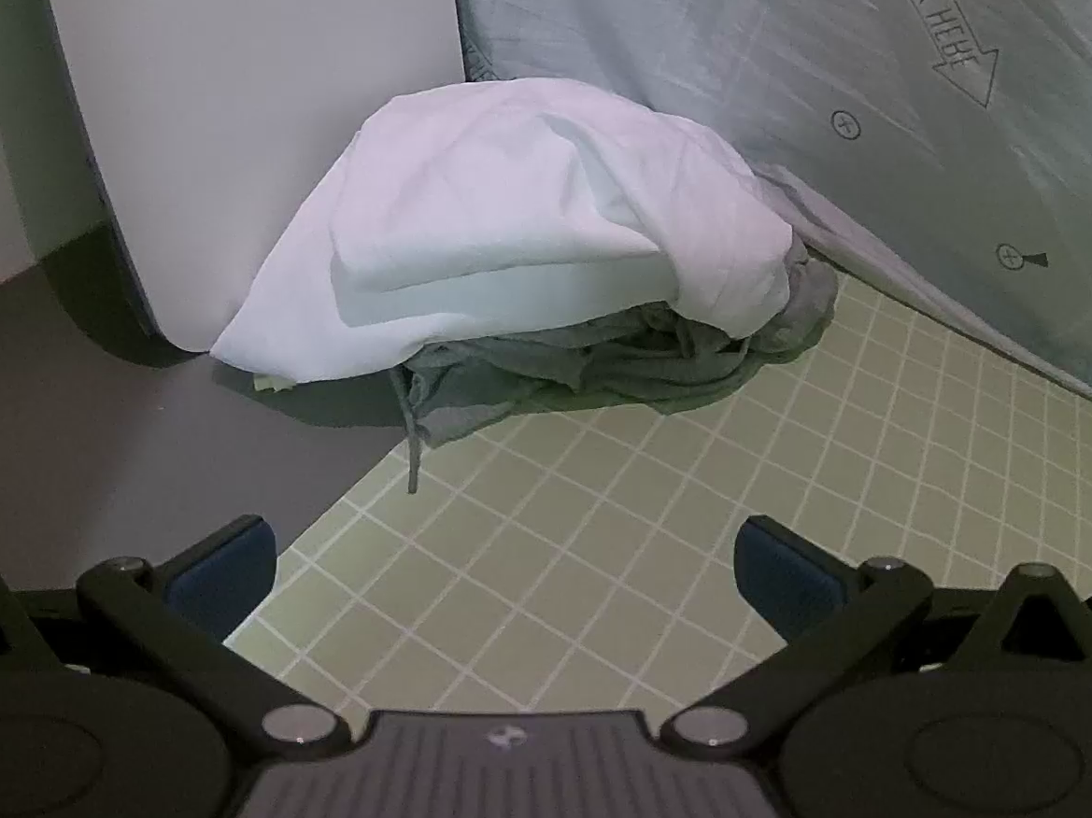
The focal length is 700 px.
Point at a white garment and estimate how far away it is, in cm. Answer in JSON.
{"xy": [471, 211], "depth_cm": 41.8}
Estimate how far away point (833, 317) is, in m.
0.562
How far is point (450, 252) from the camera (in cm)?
41.7
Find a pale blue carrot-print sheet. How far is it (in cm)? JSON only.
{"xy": [985, 59], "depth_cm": 40.7}
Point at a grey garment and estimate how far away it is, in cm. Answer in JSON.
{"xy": [643, 354], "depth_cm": 49.1}
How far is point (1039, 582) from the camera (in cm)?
7.4
